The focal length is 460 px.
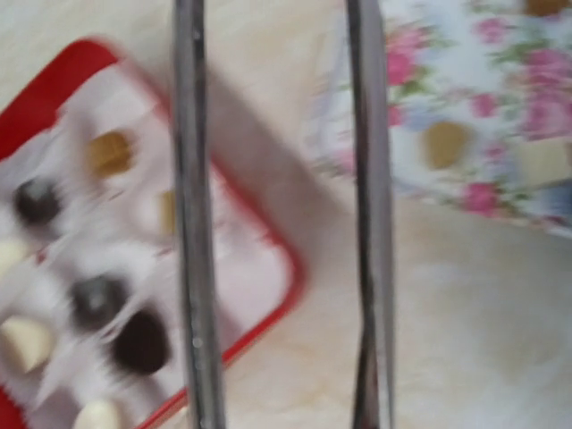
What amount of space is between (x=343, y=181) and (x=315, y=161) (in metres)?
0.019

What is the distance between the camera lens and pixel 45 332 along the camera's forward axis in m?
0.250

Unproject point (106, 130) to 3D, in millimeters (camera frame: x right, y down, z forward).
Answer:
(-108, -52, 268)

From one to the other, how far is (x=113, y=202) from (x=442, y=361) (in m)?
0.200

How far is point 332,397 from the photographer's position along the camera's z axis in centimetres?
23.4

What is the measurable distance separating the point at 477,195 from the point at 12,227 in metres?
0.269

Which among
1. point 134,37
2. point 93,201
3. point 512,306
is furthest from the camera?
point 134,37

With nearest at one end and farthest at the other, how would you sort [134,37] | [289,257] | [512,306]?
1. [289,257]
2. [512,306]
3. [134,37]

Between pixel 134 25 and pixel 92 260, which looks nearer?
pixel 92 260

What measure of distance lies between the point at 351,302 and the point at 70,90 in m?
0.204

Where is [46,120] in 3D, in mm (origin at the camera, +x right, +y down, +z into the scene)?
(-143, -58, 256)

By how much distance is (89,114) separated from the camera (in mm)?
268

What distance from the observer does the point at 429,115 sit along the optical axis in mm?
246

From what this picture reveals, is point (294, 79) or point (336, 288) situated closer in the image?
point (336, 288)

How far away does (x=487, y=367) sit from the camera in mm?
225

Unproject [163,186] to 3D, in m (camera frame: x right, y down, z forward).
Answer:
(-0.065, -0.016, 0.247)

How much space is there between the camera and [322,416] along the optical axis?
234mm

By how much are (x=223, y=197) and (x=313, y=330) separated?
85mm

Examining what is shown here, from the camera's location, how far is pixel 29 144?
255 millimetres

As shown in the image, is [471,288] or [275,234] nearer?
[275,234]

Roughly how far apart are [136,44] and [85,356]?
0.200 meters

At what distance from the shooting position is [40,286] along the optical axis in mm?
252

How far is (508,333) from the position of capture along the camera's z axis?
22.6cm
